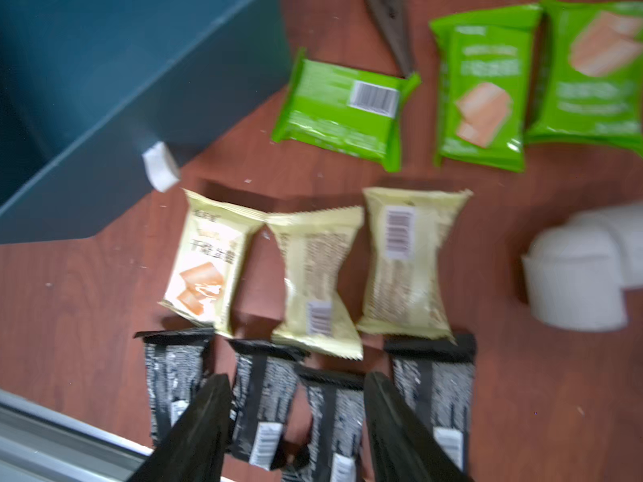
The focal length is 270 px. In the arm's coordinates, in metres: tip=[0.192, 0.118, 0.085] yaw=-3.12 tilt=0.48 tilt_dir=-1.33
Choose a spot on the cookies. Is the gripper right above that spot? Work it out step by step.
Cookies: at (314, 276)
Going straight down, the gripper lands at: (315, 339)
Gap right in the picture: about 0.000 m
Gap up in the picture: about 0.033 m
Picture right, in the arm's axes = (cos(yaw), sin(yaw)) = (cos(-3.12), sin(-3.12)) = (-1.000, -0.022)
Picture up, in the arm's axes = (-sin(yaw), cos(yaw)) = (0.022, -1.000)
Move = gap right * picture right + gap up * picture up = 0.000 * (-1.000, -0.022) + 0.033 * (0.022, -1.000) = (0.001, -0.033) m
Target = tip + move = (0.192, 0.118) + (0.001, -0.033) = (0.193, 0.085) m
Length of the move = sqrt(0.001^2 + (-0.033)^2) = 0.033 m
Lined up (within 0.02 m)? 0.033 >= 0.02, so no
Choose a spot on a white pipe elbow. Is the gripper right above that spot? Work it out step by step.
White pipe elbow: at (594, 268)
Going straight down, the gripper lands at: (315, 339)
Gap right in the picture: about 0.129 m
Gap up in the picture: about 0.039 m
Picture right, in the arm's axes = (cos(yaw), sin(yaw)) = (cos(-3.12), sin(-3.12)) = (-1.000, -0.022)
Picture up, in the arm's axes = (-sin(yaw), cos(yaw)) = (0.022, -1.000)
Move = gap right * picture right + gap up * picture up = 0.129 * (-1.000, -0.022) + 0.039 * (0.022, -1.000) = (-0.128, -0.042) m
Target = tip + move = (0.192, 0.118) + (-0.128, -0.042) = (0.064, 0.076) m
Length of the move = sqrt((-0.128)^2 + (-0.042)^2) = 0.135 m
Lined up (within 0.02 m)? 0.135 >= 0.02, so no
